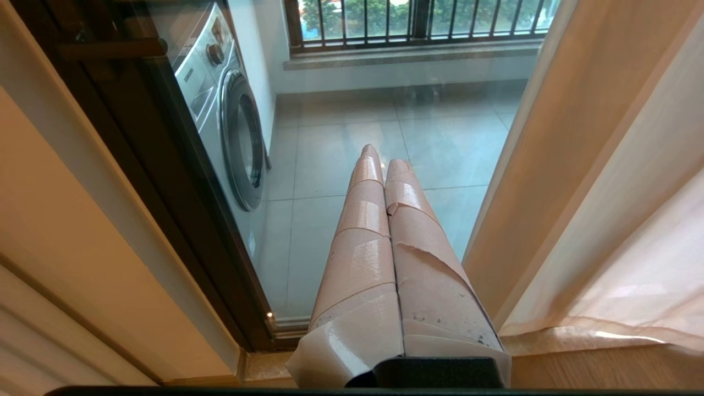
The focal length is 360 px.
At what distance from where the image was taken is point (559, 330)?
1.14 meters

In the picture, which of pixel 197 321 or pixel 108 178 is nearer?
pixel 108 178

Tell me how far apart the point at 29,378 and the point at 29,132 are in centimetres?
54.8

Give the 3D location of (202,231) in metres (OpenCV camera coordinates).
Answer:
(-0.284, 0.048, 0.683)

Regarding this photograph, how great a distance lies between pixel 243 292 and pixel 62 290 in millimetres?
342

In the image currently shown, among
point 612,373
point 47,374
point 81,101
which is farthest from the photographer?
point 612,373

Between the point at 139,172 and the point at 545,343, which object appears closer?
the point at 139,172

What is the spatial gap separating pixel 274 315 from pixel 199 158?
2.082 feet

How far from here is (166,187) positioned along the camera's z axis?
599 mm

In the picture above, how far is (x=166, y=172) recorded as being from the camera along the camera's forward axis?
57.8cm

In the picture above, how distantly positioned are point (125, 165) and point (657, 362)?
4.906 feet

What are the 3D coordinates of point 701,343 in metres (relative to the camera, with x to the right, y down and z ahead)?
(1.072, 0.415, 1.085)

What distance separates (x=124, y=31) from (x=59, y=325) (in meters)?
0.61

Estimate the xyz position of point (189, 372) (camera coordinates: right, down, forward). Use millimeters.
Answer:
(-436, 447, 965)

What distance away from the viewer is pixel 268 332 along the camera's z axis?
1035 millimetres

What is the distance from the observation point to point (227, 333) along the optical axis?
96.6cm

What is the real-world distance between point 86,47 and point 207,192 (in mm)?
290

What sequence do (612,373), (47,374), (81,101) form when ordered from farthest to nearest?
(612,373) > (47,374) > (81,101)

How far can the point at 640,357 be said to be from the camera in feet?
3.58

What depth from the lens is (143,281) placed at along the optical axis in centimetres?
65.4

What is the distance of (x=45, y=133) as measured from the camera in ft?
1.44

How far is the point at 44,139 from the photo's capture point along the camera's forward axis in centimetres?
43.5

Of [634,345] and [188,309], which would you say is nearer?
[188,309]
